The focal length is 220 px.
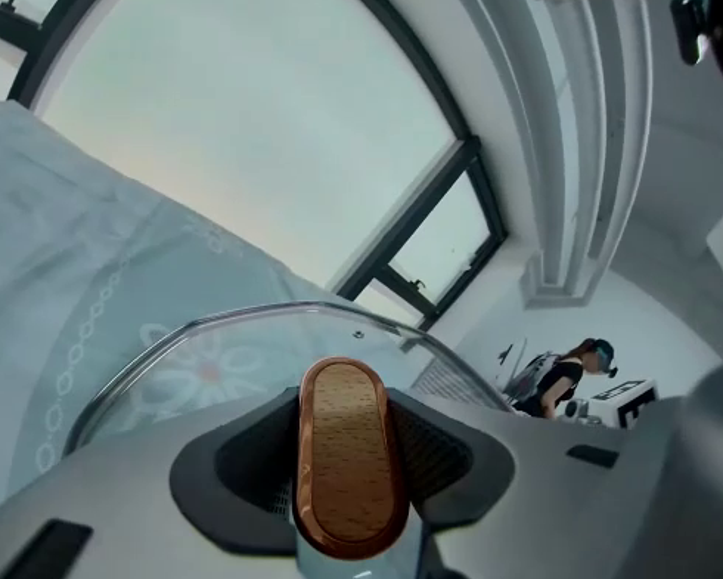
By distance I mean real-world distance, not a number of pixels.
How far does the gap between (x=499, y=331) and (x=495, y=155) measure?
1.557 metres

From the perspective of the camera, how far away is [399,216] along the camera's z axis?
112.9 centimetres

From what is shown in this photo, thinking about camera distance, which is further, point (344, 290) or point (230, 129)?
point (344, 290)

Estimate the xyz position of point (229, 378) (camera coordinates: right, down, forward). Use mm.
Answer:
(-136, 96, 203)

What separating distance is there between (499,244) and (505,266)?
0.626 ft

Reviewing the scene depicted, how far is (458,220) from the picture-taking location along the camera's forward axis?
53.15 inches

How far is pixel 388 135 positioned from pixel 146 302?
106.5 centimetres

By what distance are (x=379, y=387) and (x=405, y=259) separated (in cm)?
125.9

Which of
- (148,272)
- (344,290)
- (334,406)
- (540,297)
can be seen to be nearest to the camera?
(334,406)

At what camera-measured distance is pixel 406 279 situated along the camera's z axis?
4.714 feet

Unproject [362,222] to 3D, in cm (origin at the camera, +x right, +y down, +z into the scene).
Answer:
(0.6, -33.4, 107.8)

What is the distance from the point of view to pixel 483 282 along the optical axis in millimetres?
1641

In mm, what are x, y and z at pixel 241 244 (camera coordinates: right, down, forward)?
(-308, -115, 518)

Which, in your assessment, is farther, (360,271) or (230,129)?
(360,271)

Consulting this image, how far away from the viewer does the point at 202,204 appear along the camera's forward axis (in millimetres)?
696

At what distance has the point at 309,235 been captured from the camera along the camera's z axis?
3.229 feet

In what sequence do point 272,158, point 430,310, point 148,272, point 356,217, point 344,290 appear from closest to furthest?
point 148,272, point 272,158, point 356,217, point 344,290, point 430,310

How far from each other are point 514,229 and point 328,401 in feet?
6.160

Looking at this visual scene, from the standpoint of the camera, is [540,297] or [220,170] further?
[540,297]

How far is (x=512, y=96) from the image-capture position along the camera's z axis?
66.2 cm

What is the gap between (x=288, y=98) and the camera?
63.0cm

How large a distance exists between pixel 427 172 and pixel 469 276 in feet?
3.105

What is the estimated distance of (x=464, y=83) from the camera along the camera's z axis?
0.724 meters
